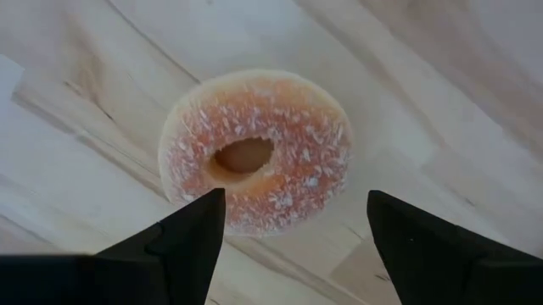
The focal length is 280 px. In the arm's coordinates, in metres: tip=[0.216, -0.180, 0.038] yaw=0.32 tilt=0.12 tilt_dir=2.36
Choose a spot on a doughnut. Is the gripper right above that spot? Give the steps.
Doughnut: at (234, 111)
Going straight down, the gripper lands at: (297, 184)
Offset right in the image ≈ -0.027 m
Offset up in the image ≈ 0.033 m
Image right, in the arm's axes = (cos(yaw), sin(yaw)) = (cos(0.32), sin(0.32)) = (0.949, 0.315)
Image up, in the arm's axes = (-sin(yaw), cos(yaw)) = (-0.315, 0.949)
Move = offset right × image right + offset up × image up = -0.027 × (0.949, 0.315) + 0.033 × (-0.315, 0.949) = (-0.036, 0.023) m
Goal = tip + move = (0.216, -0.180) + (-0.036, 0.023) = (0.180, -0.157) m
Length of the move = √((-0.036)² + 0.023²) = 0.043 m
Lined up (within 0.02 m)? 0.043 ≥ 0.02, so no
